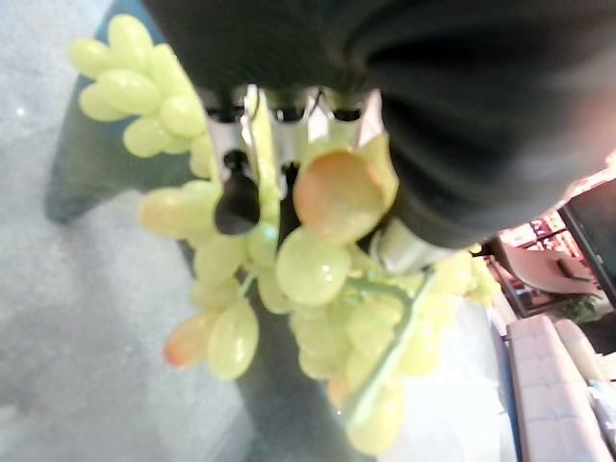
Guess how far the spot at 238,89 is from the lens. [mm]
84 mm

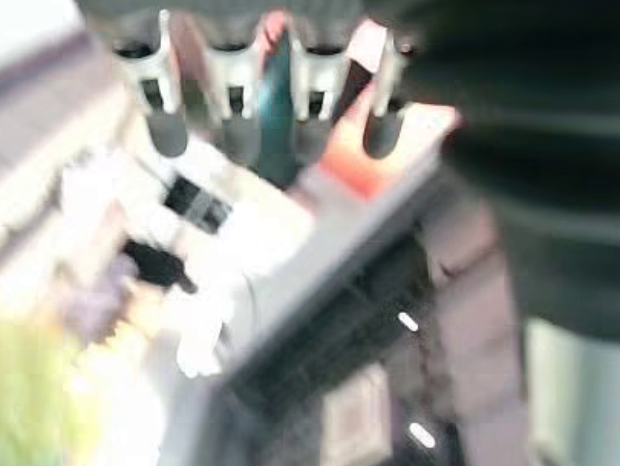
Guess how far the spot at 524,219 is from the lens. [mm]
81 mm

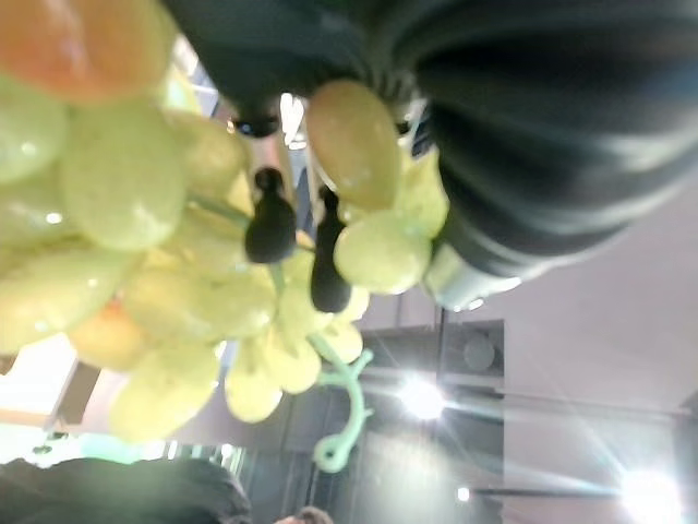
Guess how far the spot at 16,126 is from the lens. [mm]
67 mm

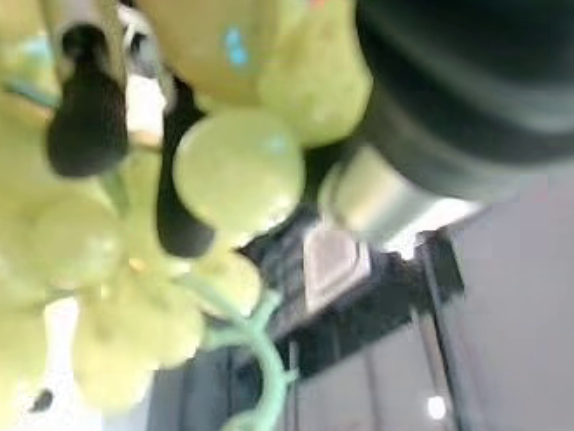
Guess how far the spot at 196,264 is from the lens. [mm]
138 mm

